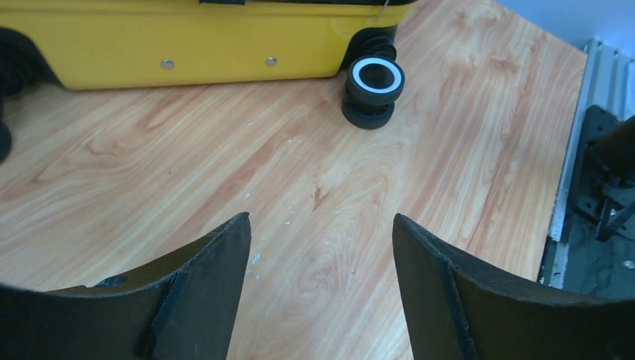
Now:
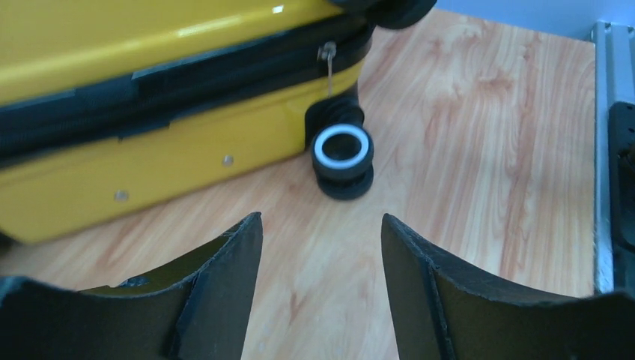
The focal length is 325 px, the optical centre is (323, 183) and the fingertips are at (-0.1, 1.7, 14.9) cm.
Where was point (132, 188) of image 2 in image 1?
[178, 60]
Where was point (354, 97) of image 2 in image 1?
[391, 38]
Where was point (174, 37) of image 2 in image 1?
out of view
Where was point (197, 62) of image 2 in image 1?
out of view
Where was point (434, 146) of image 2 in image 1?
[447, 101]
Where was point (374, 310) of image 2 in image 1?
[383, 214]
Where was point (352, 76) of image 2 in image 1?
[399, 15]
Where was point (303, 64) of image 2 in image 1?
out of view
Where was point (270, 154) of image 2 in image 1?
[308, 68]
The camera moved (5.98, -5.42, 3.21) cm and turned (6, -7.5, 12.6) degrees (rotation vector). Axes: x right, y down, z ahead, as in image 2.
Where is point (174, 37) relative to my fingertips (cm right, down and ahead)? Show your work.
In image 1: out of view, so can't triangulate
Depth: about 19.1 cm
Right of the camera = (x - centre x) * depth / focal length = (174 - 323) * 19.1 / 325 = -8.8 cm
Down from the camera = (y - centre y) * depth / focal length = (37 - 183) * 19.1 / 325 = -8.6 cm
Offset = (right, down, depth) - fingertips = (-8.8, -8.6, 19.1) - (-0.1, 1.7, 14.9) = (-8.7, -10.3, 4.2) cm
Between the fingers? no
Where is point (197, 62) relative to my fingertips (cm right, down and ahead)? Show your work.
In image 1: out of view, so can't triangulate
Depth: about 20.4 cm
Right of the camera = (x - centre x) * depth / focal length = (197 - 323) * 20.4 / 325 = -7.9 cm
Down from the camera = (y - centre y) * depth / focal length = (62 - 183) * 20.4 / 325 = -7.6 cm
Offset = (right, down, depth) - fingertips = (-7.9, -7.6, 20.4) - (-0.1, 1.7, 14.9) = (-7.8, -9.3, 5.5) cm
Between the fingers? no
